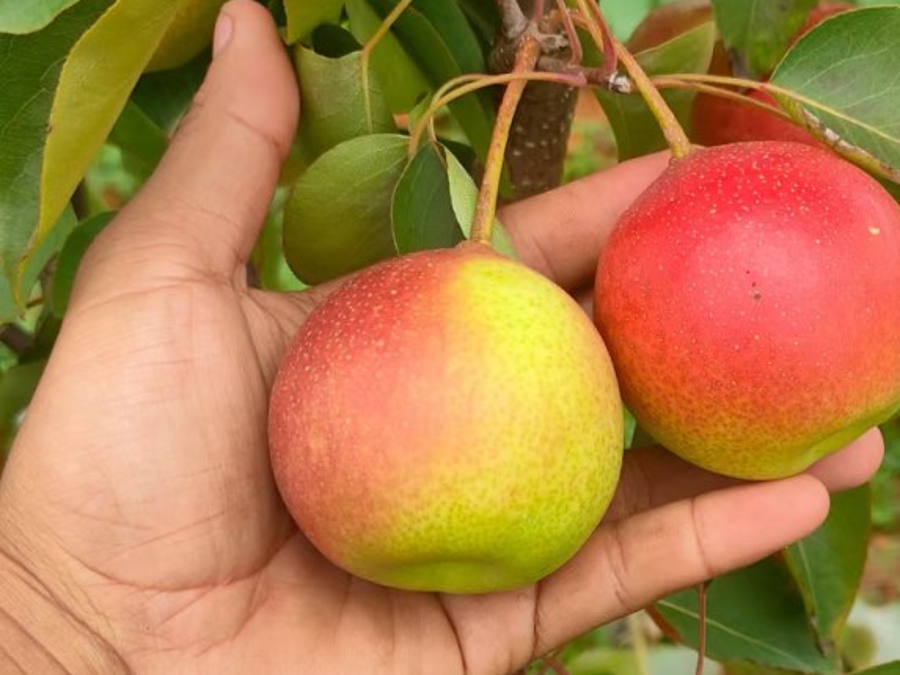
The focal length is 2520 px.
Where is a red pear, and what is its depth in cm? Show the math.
Pixel: (764, 308)
Opposite edges: (640, 419), (889, 197)
Apparent size = √((889 − 640)² + (419 − 197)²) = 334 px
True size ≈ 6.5 cm
Depth = focal length × true size ÷ apparent size = 2520 × 6.5 ÷ 334 = 49.0 cm
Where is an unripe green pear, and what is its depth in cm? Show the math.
Pixel: (445, 423)
Opposite edges: (270, 413), (619, 435)
Apparent size = √((619 − 270)² + (435 − 413)²) = 350 px
True size ≈ 6.5 cm
Depth = focal length × true size ÷ apparent size = 2520 × 6.5 ÷ 350 = 46.8 cm
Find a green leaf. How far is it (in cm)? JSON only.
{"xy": [139, 41], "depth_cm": 46.8}
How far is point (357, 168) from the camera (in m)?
0.50
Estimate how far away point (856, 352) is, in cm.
48.8
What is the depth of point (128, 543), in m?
0.54
